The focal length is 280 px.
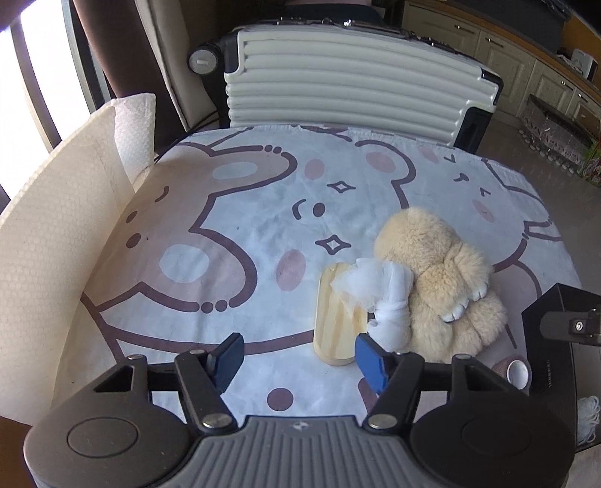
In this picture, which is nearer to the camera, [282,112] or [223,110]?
[282,112]

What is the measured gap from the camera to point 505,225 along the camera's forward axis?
33.6cm

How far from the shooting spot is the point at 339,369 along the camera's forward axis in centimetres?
22.9

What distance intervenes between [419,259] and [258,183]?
0.236 metres

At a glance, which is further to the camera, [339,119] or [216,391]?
[339,119]

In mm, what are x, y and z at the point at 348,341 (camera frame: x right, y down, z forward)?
(40, 54, 221)

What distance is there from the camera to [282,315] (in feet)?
0.843

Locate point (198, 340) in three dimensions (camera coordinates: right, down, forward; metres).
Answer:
(-0.094, 0.061, 0.243)

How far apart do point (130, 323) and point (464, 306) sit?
1.043 ft

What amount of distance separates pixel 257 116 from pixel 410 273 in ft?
1.251

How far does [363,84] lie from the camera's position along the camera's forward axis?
0.365m

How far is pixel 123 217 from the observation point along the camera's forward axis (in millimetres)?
343

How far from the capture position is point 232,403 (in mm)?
213

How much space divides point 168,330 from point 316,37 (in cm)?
43.7

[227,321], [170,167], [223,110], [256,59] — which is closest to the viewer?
[227,321]

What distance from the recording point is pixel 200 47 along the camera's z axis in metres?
0.315

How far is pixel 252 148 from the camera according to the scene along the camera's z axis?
404 millimetres
